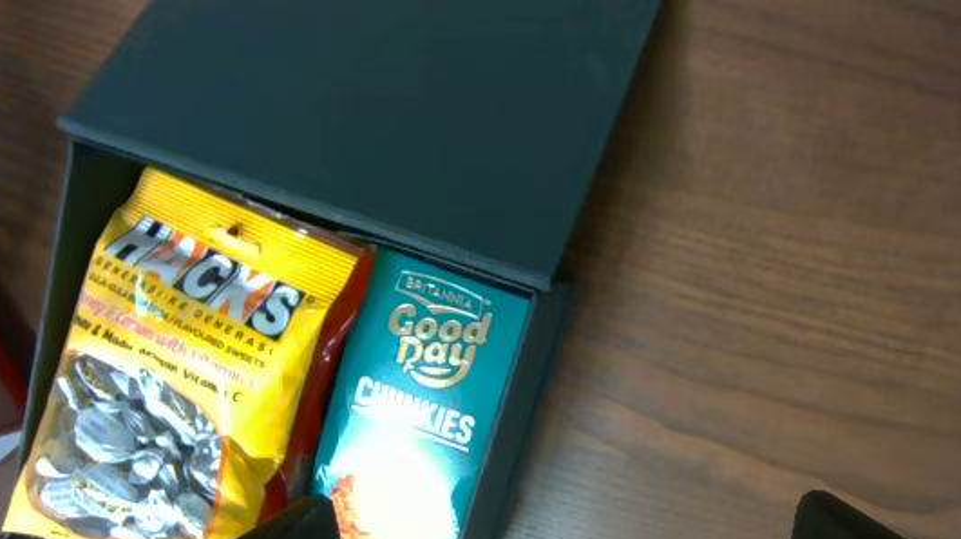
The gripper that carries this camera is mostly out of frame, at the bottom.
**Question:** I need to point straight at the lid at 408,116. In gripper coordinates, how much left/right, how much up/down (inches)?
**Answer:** left: 2.2 in; up: 2.0 in

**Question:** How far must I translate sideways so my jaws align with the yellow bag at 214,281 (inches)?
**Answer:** left: 5.4 in

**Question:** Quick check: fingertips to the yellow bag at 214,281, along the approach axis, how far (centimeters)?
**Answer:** 14.6 cm

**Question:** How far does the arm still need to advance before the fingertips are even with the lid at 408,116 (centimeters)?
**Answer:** 15.9 cm

